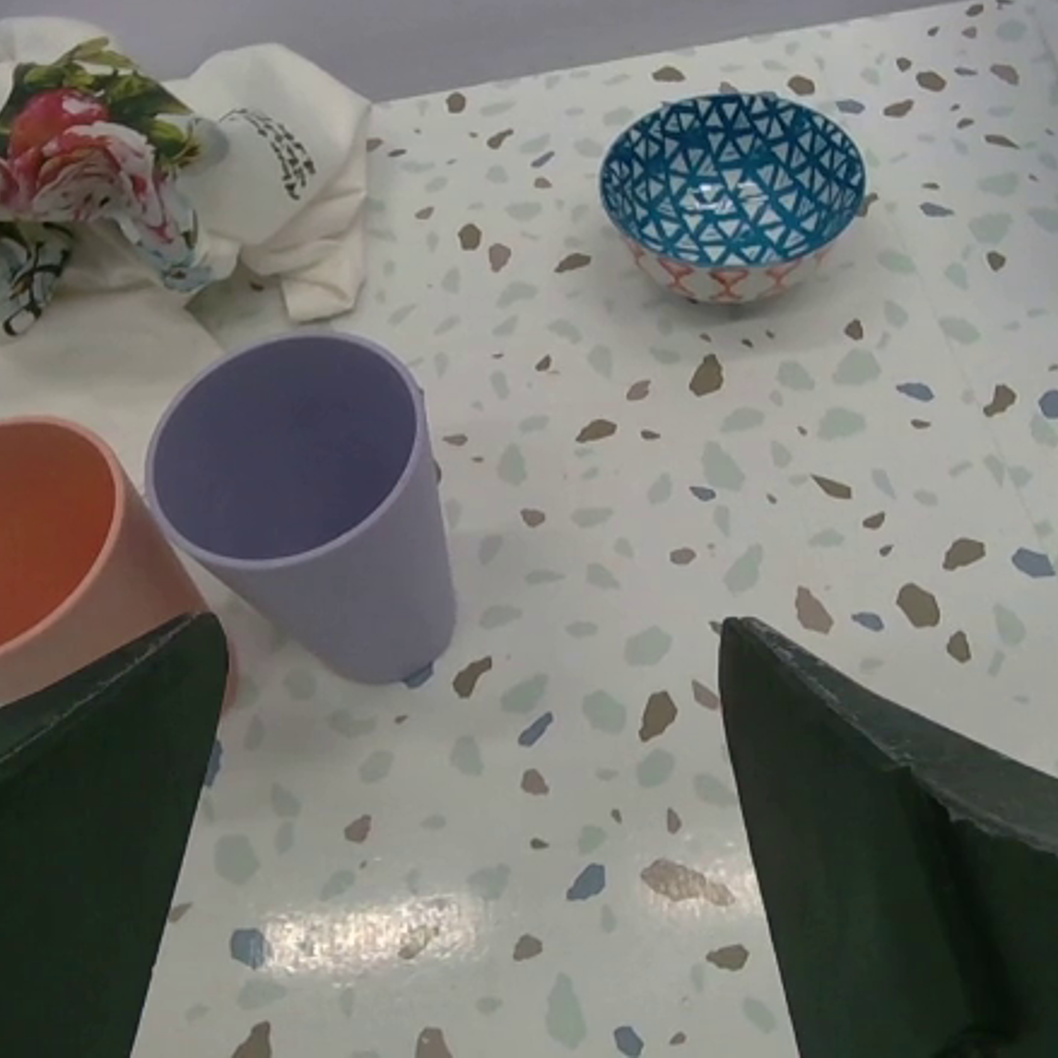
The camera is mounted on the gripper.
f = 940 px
**Question:** If a scanner read the photo column by column starting from the left, which would it reach first: the purple cup @ x=290, y=461 or the orange cup @ x=10, y=562?
**Answer:** the orange cup

**Question:** Poking the orange cup @ x=10, y=562 so it moves toward the image's vertical centre line: left or right side?
**Answer:** left

